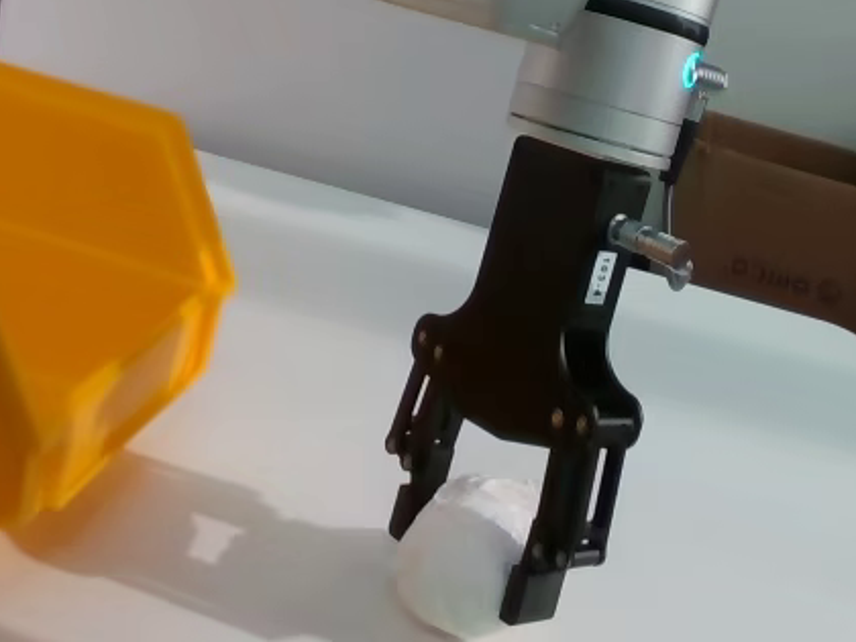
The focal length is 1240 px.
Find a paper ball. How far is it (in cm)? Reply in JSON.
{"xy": [463, 569], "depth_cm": 40.6}
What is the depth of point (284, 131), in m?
0.824
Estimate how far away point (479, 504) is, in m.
0.418
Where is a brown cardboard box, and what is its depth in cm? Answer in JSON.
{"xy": [806, 245], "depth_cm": 270.8}
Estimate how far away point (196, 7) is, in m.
0.796
